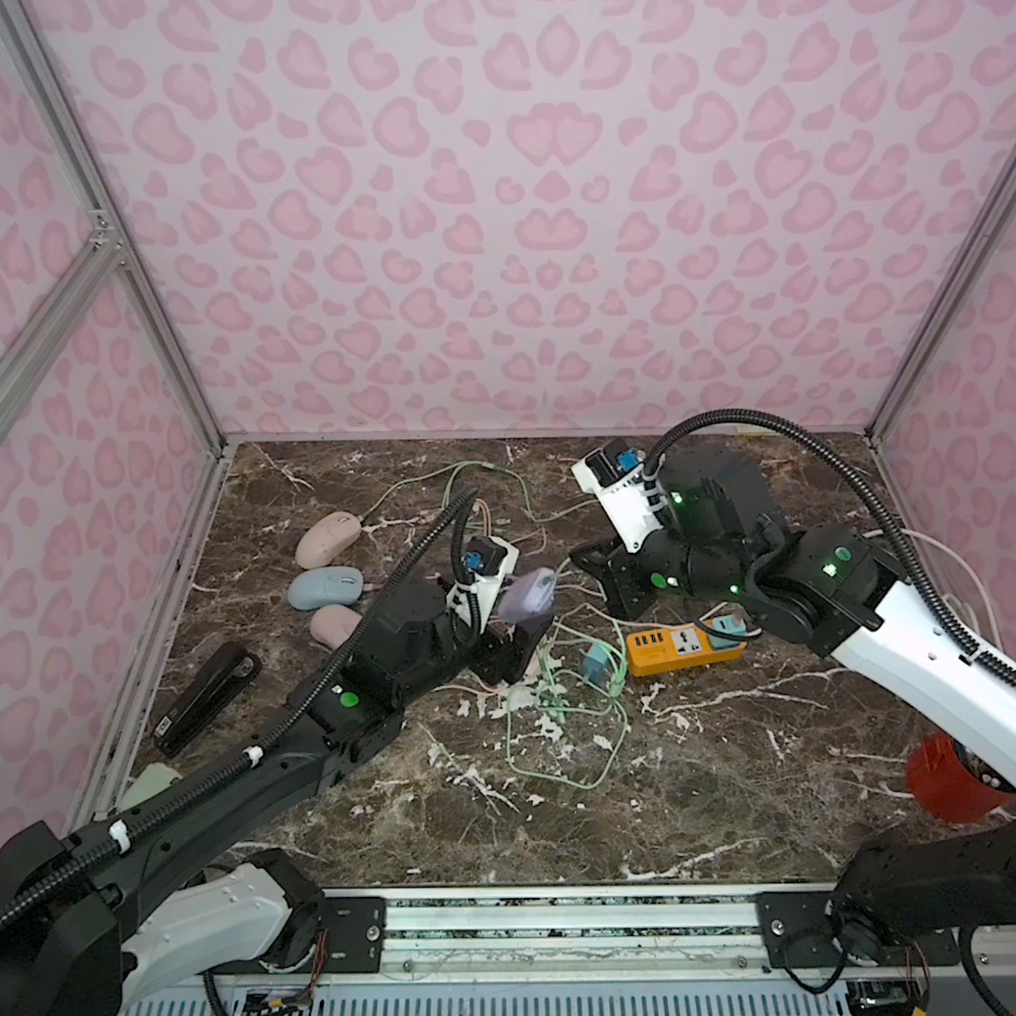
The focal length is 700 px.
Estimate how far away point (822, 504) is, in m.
1.142
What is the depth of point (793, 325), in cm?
111.1
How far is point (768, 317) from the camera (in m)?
1.102
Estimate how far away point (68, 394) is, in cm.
90.0
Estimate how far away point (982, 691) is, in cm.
43.2
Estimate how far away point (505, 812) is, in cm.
83.7
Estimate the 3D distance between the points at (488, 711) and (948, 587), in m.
0.747
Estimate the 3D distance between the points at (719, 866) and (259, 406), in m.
0.998
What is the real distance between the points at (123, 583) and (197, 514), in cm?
20.2
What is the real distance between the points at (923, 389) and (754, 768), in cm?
70.7
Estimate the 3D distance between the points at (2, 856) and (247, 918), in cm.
23.6
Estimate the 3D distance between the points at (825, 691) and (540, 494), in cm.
51.0
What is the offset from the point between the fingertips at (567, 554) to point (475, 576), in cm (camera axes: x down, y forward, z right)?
1.7, -3.8, -8.9
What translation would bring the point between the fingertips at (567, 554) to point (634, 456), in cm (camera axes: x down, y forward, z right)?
-9.2, -11.7, 4.6
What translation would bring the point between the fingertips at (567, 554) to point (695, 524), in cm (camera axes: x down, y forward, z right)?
-3.8, -17.3, 8.2
